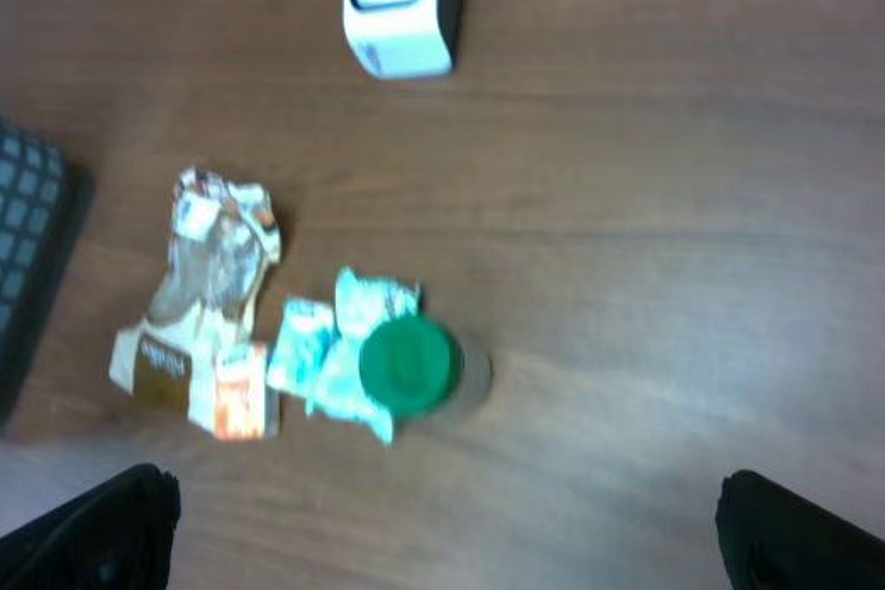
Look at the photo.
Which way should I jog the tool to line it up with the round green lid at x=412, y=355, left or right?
left
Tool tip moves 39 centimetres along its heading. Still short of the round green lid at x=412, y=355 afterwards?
no
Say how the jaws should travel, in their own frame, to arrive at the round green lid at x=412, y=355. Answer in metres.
left 0.030 metres, down 0.110 metres, forward 0.232 metres
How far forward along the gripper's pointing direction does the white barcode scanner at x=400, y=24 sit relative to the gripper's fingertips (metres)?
0.430 metres
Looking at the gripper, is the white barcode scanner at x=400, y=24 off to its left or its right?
left
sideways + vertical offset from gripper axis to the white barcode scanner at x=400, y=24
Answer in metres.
left 0.050 metres, up 0.086 metres
